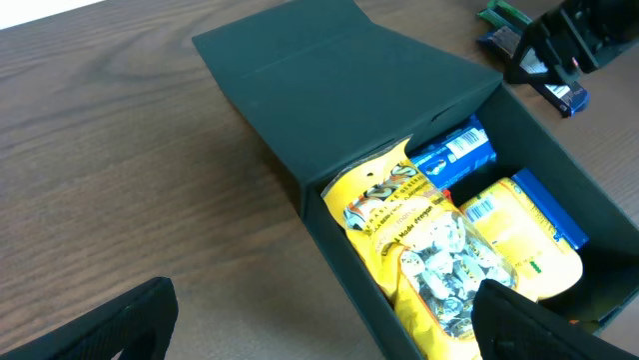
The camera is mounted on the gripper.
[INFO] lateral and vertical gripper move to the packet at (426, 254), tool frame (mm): right: 73 / down: 72
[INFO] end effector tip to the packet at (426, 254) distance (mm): 149
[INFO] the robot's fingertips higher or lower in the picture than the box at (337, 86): lower
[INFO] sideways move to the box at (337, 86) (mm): right: 15
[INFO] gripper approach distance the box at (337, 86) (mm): 236
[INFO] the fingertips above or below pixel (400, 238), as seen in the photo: below
